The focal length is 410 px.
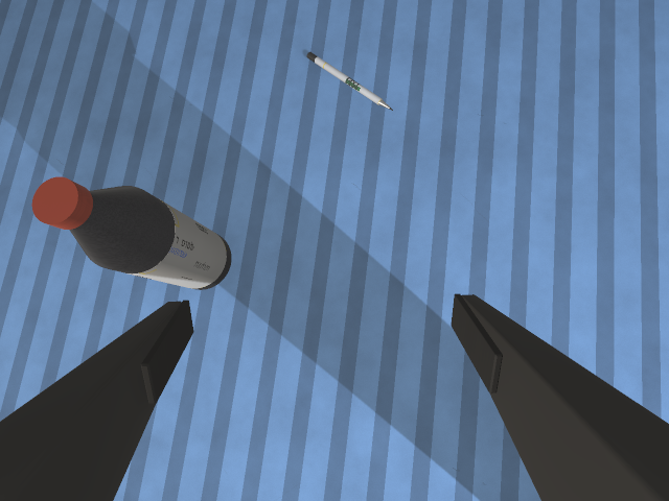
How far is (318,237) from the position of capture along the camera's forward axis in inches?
17.34

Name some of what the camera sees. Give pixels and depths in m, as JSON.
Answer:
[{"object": "bottle", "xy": [135, 233], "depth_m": 0.288}, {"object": "pen", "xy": [347, 80], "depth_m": 0.465}]

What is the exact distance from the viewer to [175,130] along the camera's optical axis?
48.6cm

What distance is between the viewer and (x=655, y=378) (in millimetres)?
377

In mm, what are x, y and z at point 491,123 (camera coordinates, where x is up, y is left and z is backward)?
(137, -170, -443)

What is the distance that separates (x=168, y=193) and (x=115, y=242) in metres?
0.20

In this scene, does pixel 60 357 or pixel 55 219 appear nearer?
pixel 55 219

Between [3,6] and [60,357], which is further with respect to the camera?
[3,6]

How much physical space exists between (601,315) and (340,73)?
0.37 metres

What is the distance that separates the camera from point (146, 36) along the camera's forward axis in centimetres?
51.8

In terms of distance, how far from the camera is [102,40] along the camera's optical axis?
1.721 ft

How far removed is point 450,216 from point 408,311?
10.9 centimetres

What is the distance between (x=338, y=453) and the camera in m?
0.40

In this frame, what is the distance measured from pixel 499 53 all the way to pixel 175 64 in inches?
15.07

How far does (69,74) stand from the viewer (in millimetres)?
520

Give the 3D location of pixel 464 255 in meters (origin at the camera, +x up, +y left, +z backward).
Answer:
(-0.005, -0.133, -0.419)

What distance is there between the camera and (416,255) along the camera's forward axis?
1.393 feet

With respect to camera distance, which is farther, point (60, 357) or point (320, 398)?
point (60, 357)
